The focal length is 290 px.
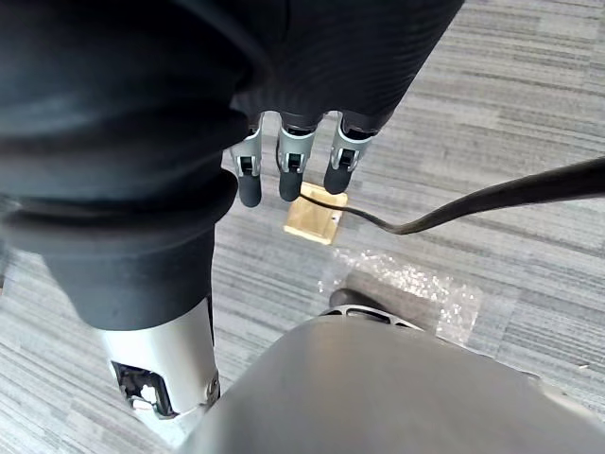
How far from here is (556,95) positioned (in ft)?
1.675

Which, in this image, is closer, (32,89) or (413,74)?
(32,89)

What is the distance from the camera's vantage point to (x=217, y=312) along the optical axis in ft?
2.153

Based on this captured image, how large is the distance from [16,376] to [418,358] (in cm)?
114.7

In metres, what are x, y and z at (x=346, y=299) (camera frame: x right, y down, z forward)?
(0.098, 0.116, 0.549)

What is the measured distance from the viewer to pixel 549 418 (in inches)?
4.36

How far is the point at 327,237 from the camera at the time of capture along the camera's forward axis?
0.587 metres

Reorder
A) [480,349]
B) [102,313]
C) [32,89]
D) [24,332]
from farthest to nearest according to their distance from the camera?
[24,332] > [480,349] > [102,313] > [32,89]

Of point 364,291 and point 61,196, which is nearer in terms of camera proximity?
point 61,196

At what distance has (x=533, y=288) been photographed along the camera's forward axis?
507 mm

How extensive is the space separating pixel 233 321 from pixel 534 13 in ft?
2.799

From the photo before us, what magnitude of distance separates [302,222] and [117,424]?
0.673m

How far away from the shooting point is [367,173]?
1.917ft

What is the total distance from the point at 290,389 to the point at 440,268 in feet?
1.788

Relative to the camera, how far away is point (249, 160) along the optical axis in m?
0.147

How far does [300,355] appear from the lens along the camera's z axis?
9.5 centimetres

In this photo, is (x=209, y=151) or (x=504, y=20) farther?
(x=504, y=20)

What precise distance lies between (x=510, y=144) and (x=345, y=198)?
31.0 cm

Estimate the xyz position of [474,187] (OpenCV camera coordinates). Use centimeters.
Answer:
(33.0, -9.4, 53.2)

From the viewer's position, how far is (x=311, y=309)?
60.0 centimetres

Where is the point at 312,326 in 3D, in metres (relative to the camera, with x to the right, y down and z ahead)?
(0.008, 0.041, 0.133)

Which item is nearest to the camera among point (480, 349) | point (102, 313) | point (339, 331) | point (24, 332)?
point (102, 313)

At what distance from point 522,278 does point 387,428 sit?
0.587 meters
